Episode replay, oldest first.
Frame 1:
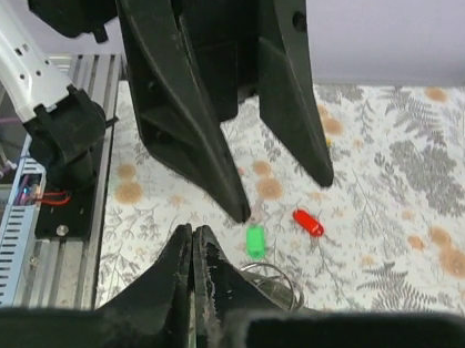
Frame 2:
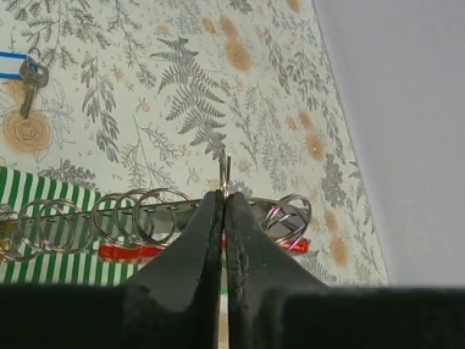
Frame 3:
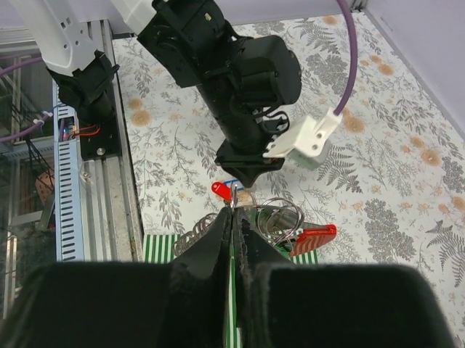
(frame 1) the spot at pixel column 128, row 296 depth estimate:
8.6 cm
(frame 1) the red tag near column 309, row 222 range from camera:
59.8 cm
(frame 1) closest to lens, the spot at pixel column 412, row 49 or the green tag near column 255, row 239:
the green tag near column 255, row 239
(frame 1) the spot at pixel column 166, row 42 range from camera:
19.0 cm
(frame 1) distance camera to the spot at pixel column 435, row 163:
71.2 cm
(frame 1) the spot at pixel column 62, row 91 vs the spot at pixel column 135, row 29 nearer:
the spot at pixel column 135, row 29
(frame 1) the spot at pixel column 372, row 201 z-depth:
64.6 cm
